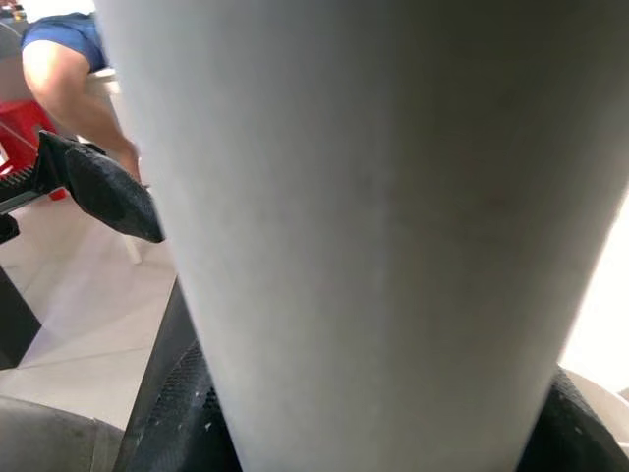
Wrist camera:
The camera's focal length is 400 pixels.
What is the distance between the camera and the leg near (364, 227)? 4.4 cm
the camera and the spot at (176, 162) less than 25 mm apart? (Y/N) N
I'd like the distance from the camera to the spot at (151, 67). 4.2 cm
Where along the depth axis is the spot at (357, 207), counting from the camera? 4.3 cm
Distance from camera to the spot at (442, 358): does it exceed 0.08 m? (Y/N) N
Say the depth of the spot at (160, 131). 4.5 cm
